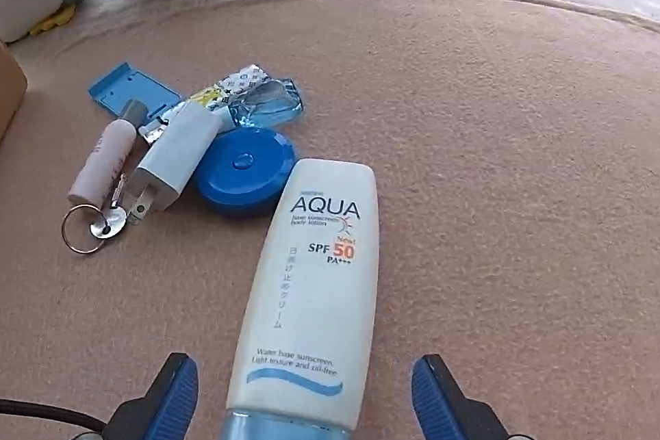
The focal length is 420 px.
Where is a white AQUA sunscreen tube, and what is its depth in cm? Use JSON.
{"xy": [307, 331], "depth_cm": 13.4}
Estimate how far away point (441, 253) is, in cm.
17.6
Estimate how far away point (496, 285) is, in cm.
16.6
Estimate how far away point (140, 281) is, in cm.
18.4
